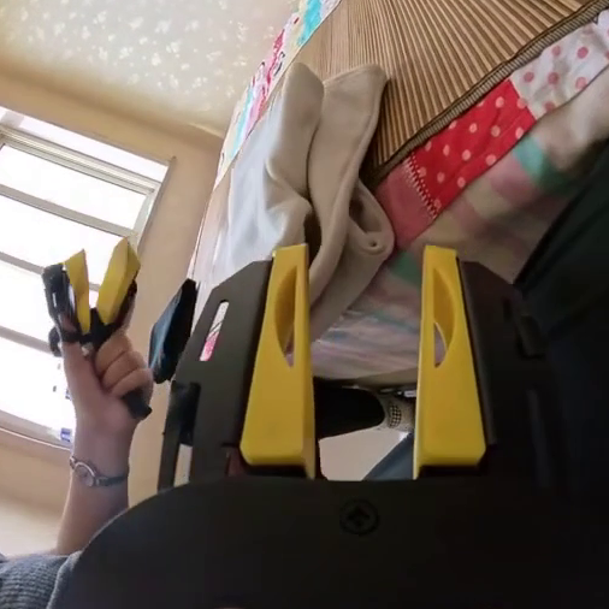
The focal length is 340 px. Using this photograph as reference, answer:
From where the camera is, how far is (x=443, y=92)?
0.764ft

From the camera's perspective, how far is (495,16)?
191 mm

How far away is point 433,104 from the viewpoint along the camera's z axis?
24.2cm

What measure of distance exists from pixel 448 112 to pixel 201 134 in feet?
7.616

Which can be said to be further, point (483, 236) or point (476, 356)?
point (483, 236)

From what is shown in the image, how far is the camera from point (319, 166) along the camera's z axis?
0.291 m

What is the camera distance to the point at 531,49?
0.156 meters

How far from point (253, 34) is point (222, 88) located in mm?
433

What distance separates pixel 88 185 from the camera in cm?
200.0

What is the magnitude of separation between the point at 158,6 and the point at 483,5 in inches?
75.48

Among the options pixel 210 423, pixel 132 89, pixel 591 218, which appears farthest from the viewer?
pixel 132 89

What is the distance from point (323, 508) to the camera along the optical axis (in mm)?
51

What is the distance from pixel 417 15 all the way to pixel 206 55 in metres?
1.775

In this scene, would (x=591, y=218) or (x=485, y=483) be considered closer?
(x=485, y=483)

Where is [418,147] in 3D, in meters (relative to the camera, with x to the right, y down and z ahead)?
(0.092, -0.130, 0.250)

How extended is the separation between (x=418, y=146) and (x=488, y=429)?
0.829 ft

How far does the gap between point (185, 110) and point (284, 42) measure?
1.069 m

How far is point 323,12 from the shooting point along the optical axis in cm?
80.9

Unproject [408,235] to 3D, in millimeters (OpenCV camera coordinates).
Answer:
(89, -59, 279)

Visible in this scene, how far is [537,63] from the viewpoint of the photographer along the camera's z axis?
0.154 m

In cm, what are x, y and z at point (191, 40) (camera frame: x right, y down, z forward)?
(-69.0, -141.3, 148.1)

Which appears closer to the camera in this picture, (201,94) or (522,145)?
(522,145)

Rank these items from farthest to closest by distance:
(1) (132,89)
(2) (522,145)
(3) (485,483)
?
(1) (132,89), (2) (522,145), (3) (485,483)
